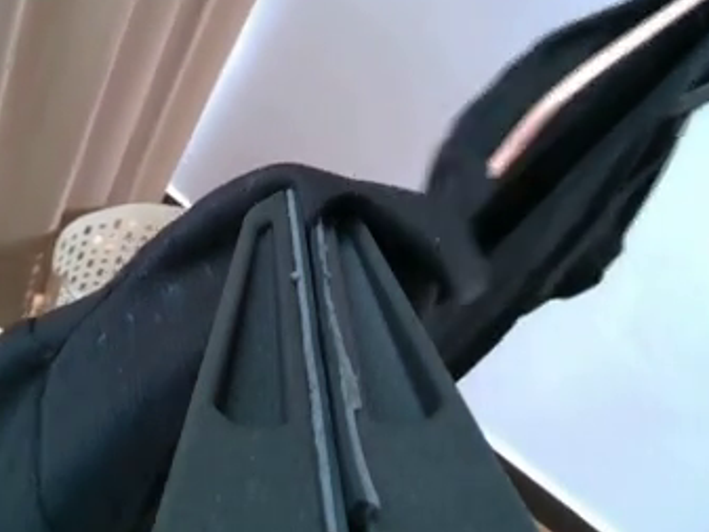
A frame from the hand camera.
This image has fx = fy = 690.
Q: Need depth of the spot at pixel (516, 356) from the camera.
A: 5.1 feet
Q: Seen from the camera, which is farther off, the spot at pixel (87, 211) or the spot at pixel (5, 114)?
A: the spot at pixel (87, 211)
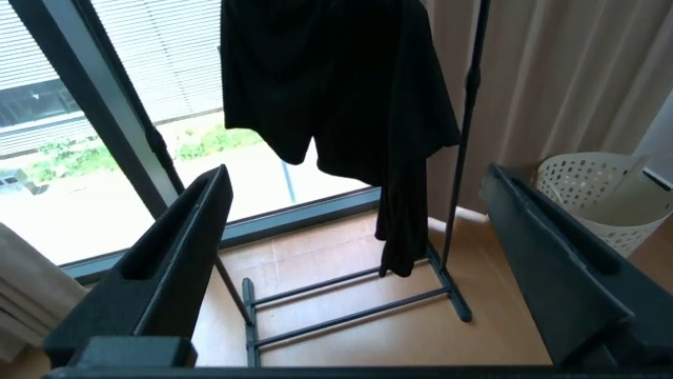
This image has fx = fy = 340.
Q: Need depth of the spot at pixel (286, 216) from the camera.
A: 5.4 feet
